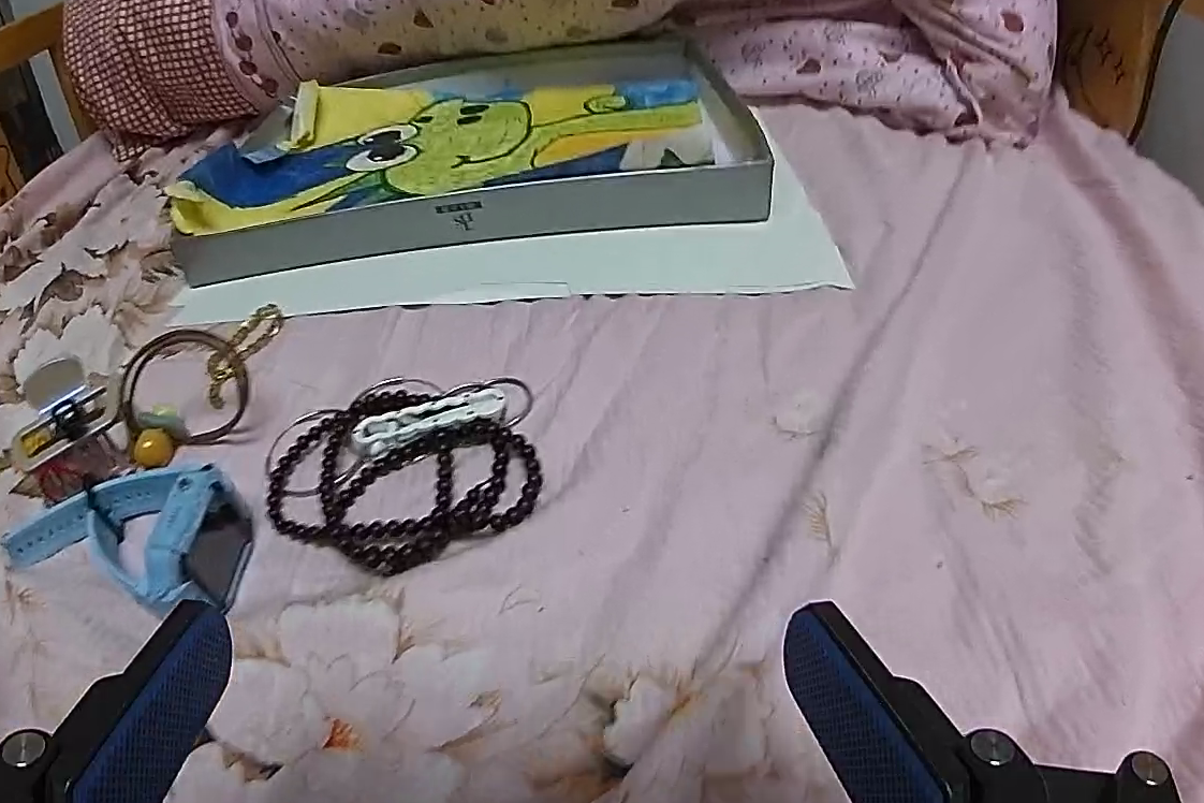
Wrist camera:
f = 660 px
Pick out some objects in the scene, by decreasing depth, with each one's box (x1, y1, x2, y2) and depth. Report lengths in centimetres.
gray box: [172, 36, 774, 287]; 30.9 cm
gold chain bracelet: [119, 305, 284, 459]; 30.3 cm
brown bangle: [119, 327, 250, 447]; 30.2 cm
dark beaded bracelet: [266, 391, 542, 575]; 21.3 cm
light blue smartwatch: [1, 465, 253, 613]; 19.8 cm

